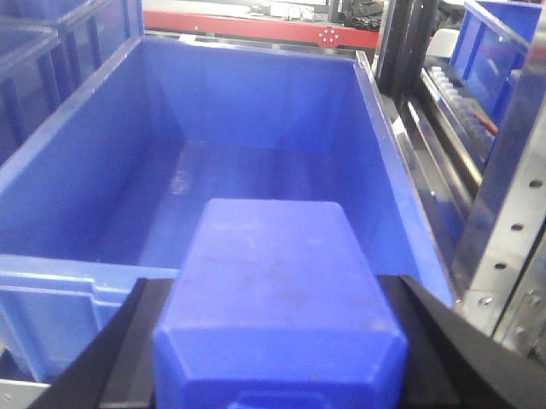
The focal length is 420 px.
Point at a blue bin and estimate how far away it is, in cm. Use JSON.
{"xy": [277, 319], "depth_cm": 7.0}
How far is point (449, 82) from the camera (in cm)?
107.1
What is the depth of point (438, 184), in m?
0.746
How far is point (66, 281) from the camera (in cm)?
28.2
